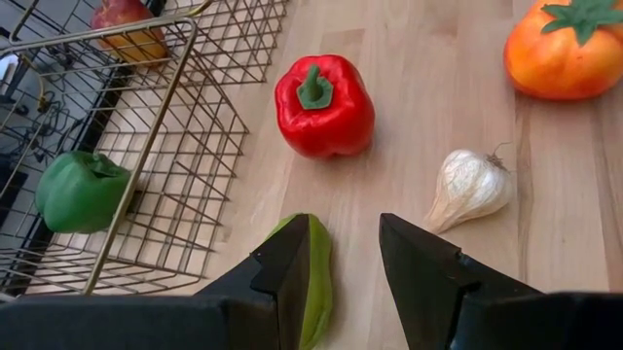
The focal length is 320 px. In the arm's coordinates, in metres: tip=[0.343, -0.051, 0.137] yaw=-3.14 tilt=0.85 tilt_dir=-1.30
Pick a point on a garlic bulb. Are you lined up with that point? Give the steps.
Garlic bulb: pixel (470, 187)
Going straight down, the gripper lands at: (384, 287)
Error right in the image ~ 0.064 m
Error up in the image ~ 0.054 m
Image right, in the arm's axes = (cos(yaw), sin(yaw)) = (cos(-3.14), sin(-3.14)) = (-1.000, -0.002)
Image up, in the arm's axes = (-sin(yaw), cos(yaw)) = (0.002, -1.000)
Move = error right * image right + error up * image up = 0.064 * (-1.000, -0.002) + 0.054 * (0.002, -1.000) = (-0.064, -0.054) m
Goal = tip + move = (0.343, -0.051) + (-0.064, -0.054) = (0.279, -0.105) m
Distance to move = sqrt((-0.064)**2 + (-0.054)**2) = 0.084 m
Lined up (within 0.02 m)? 0.084 >= 0.02, so no
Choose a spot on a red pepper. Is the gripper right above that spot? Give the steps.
Red pepper: pixel (324, 105)
Going straight down, the gripper lands at: (384, 287)
Error right in the image ~ -0.025 m
Error up in the image ~ 0.119 m
Image right, in the arm's axes = (cos(yaw), sin(yaw)) = (cos(-3.14), sin(-3.14)) = (-1.000, -0.002)
Image up, in the arm's axes = (-sin(yaw), cos(yaw)) = (0.002, -1.000)
Move = error right * image right + error up * image up = -0.025 * (-1.000, -0.002) + 0.119 * (0.002, -1.000) = (0.025, -0.119) m
Goal = tip + move = (0.343, -0.051) + (0.025, -0.119) = (0.368, -0.170) m
Distance to move = sqrt(0.025**2 + (-0.119)**2) = 0.122 m
Lined up (within 0.02 m)? 0.122 >= 0.02, so no
